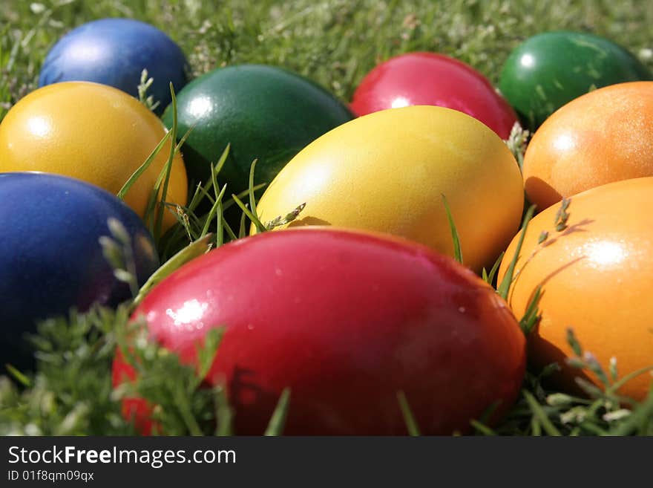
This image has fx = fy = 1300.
- From where this photo was taken, how far away is the yellow egg @ [406, 182] (metres)? Roughly is fine. Digits only.
= 0.30
- Determine whether the green egg @ [251, 121] is located at a distance greater than 0.7 m from the camera. (yes/no)
= No.
- Tell me the distance from the viewpoint to the blue egg @ [117, 57]. In metres, please. Roughly is fine. Digits only.
= 0.39
- Camera-to-pixel [237, 285] range (metres)? Roughly is fine. Digits only.
= 0.25
- How far does pixel [572, 301] lie from the point of view of this shot (metres)? Roughly is fine. Digits only.
= 0.28
- Now find how far pixel [237, 285] is from pixel [372, 130]. In metres, please. Roughly is fine. Digits only.
= 0.07
- Which is closest to the camera between pixel [588, 44] and pixel [372, 130]?
= pixel [372, 130]
- What's the distance between the green egg @ [251, 121] and the yellow egg @ [406, 182] (metres)? Roughly is fine. Digits only.
= 0.06
